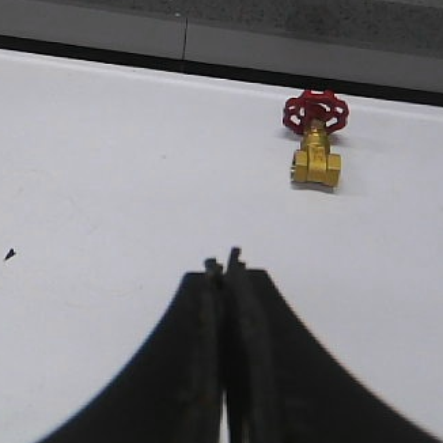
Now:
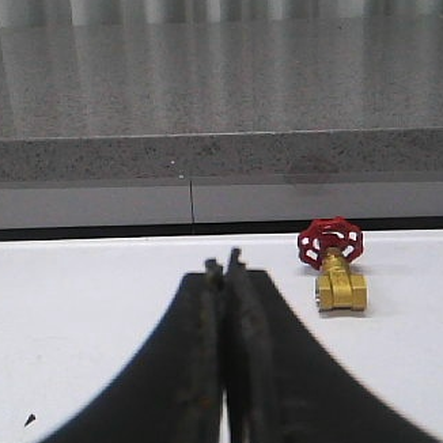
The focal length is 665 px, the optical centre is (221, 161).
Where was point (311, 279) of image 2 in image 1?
[290, 145]
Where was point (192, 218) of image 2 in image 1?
[182, 54]
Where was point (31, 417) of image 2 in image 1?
[11, 252]
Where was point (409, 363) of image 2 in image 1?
[364, 249]
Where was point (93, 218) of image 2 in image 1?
[81, 39]
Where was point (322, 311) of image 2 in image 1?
[294, 183]
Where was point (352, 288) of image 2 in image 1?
[327, 168]
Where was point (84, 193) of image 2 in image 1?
[75, 14]
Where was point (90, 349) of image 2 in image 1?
[70, 189]
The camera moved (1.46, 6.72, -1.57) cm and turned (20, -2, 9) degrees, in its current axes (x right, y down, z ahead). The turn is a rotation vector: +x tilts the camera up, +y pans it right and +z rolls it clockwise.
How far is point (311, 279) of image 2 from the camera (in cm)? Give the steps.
In image 1: (290, 145)
Lens distortion: small
Without the rotation = (290, 145) rotated by (-20, 2, -9) degrees = (333, 371)
Disparity in y = 371 - 279 = 92 px
Pixels from centre = 371 - 161 = 210 px
Depth = (focal length * move down - pixels from centre * move ahead) / disparity = (665 * 6.72 - 210 * (-1.57)) / 92 = (4468.8 - (-329.7)) / 92 = 4798.5 / 92 = 52.2 cm
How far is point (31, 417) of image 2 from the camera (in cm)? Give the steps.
In image 1: (11, 252)
Lens distortion: small
Without the rotation = (11, 252) rotated by (-20, 2, -9) degrees = (50, 544)
Disparity in y = 544 - 417 = 127 px
Pixels from centre = 544 - 161 = 383 px
Depth = (focal length * move down - pixels from centre * move ahead) / disparity = (665 * 6.72 - 383 * (-1.57)) / 127 = (4468.8 - (-601.31)) / 127 = 5070.11 / 127 = 39.9 cm
